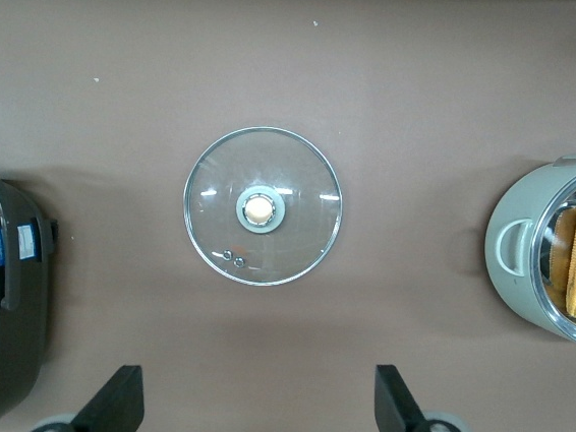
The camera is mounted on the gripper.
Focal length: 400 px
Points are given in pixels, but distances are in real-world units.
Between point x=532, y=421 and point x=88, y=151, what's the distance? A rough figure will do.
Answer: around 32 inches
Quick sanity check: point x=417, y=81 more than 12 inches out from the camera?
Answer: yes
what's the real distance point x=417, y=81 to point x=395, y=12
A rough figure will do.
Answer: around 4 inches
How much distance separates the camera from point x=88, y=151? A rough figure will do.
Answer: around 24 inches
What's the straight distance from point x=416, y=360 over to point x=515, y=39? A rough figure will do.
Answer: around 20 inches
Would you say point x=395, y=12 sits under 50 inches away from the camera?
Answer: yes
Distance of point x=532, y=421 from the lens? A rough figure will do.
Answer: around 24 inches
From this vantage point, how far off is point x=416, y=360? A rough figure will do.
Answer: around 24 inches
